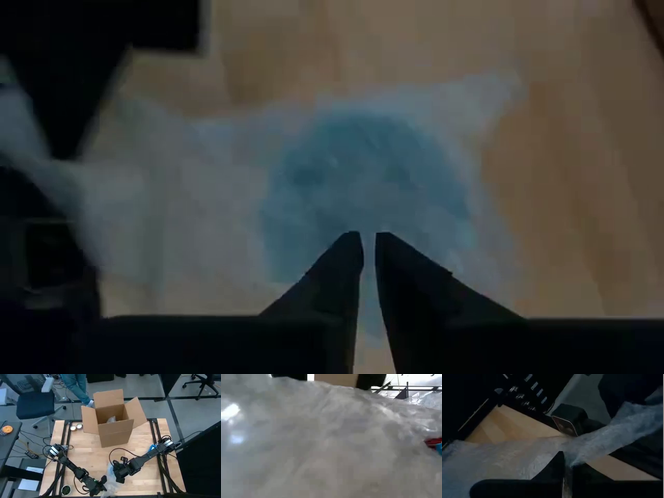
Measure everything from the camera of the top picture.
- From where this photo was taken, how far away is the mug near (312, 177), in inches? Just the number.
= 9.6
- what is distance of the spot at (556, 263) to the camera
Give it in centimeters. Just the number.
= 22.9
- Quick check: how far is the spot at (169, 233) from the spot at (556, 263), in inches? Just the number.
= 10.7
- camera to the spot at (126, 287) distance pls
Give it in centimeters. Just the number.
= 23.6
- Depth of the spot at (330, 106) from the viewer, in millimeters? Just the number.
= 252
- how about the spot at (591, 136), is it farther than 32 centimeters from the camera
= no
